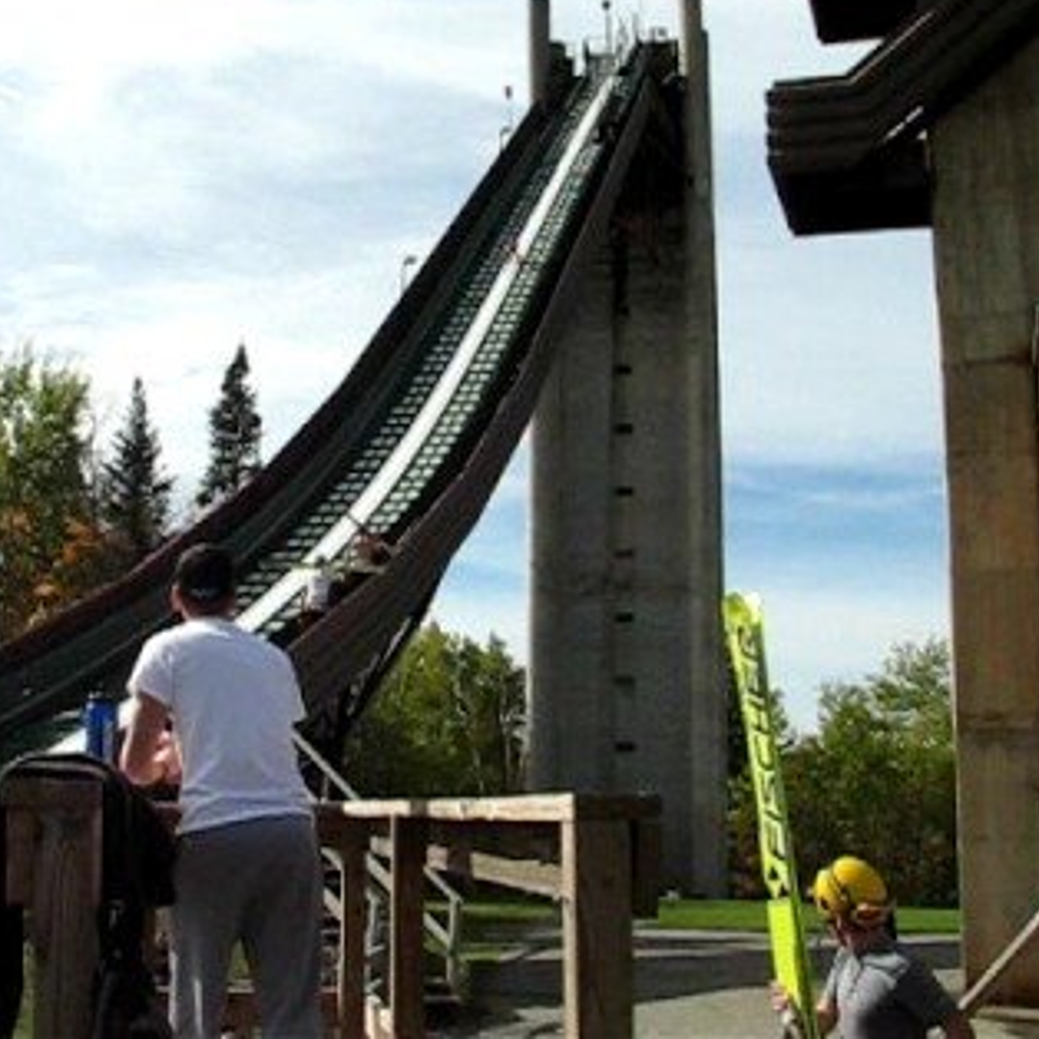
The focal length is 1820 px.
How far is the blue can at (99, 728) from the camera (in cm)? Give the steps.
Opposite edges: (101, 691), (104, 763)
Actual size ≈ 22.3 cm
Size in the image = √((104 − 101)² + (763 − 691)²) = 72 px
Distance from the camera = focal length × actual size / size in the image = 1820 × 22.3 / 72 = 563.7 cm
